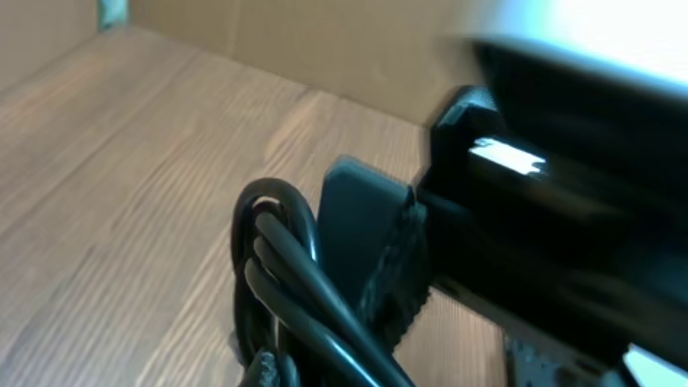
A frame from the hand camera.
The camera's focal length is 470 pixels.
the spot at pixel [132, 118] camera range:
68cm
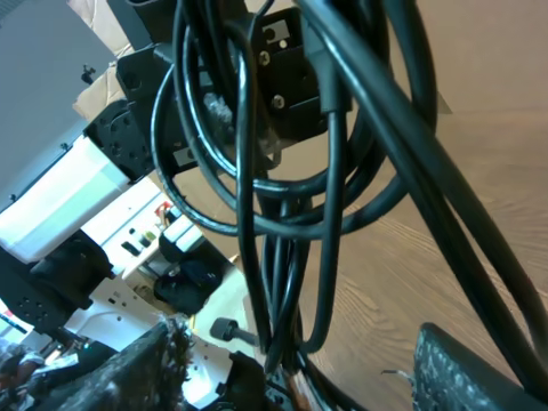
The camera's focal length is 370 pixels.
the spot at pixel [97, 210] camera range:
36cm
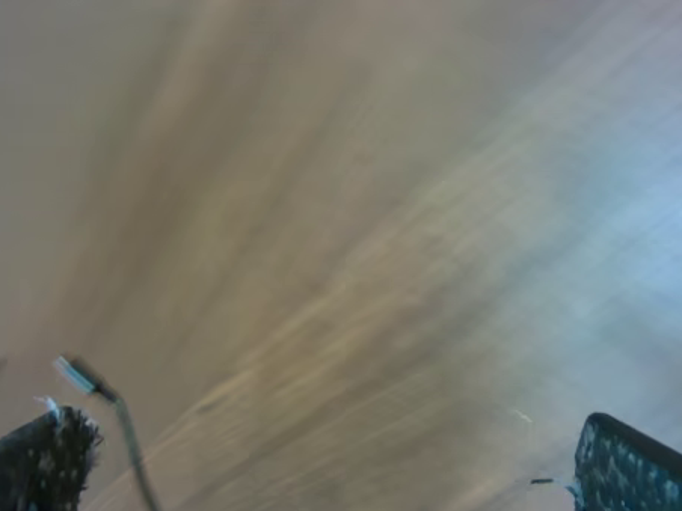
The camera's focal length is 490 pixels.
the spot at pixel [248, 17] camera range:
45cm
